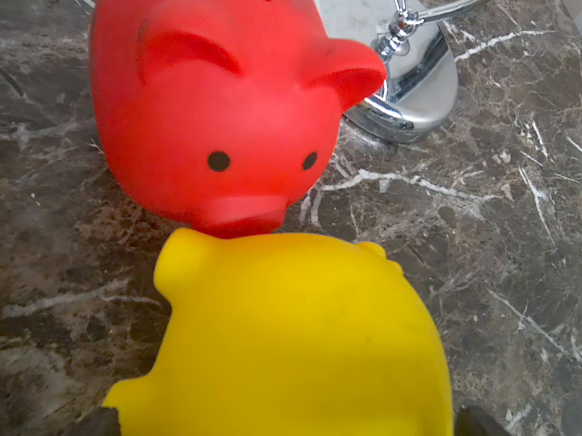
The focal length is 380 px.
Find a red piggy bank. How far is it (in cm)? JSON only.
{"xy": [226, 86], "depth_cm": 11.9}
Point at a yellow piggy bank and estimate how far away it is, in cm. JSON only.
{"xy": [287, 416], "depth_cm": 8.9}
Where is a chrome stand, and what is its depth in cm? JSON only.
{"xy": [370, 12], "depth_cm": 29.5}
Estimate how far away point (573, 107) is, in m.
0.45
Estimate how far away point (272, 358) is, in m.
0.10
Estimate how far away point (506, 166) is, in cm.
34.4
